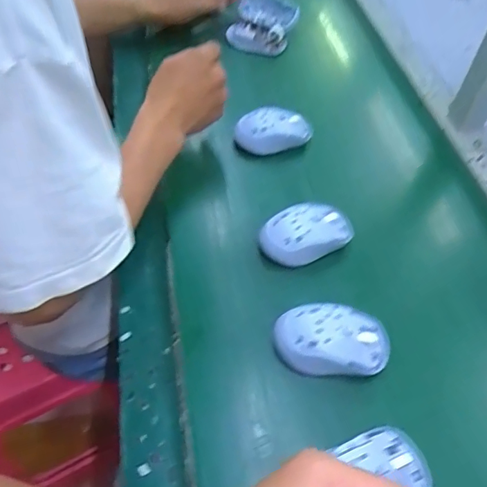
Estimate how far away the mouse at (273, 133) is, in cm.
62.2
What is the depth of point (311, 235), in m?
0.502
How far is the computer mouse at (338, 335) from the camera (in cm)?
44.1
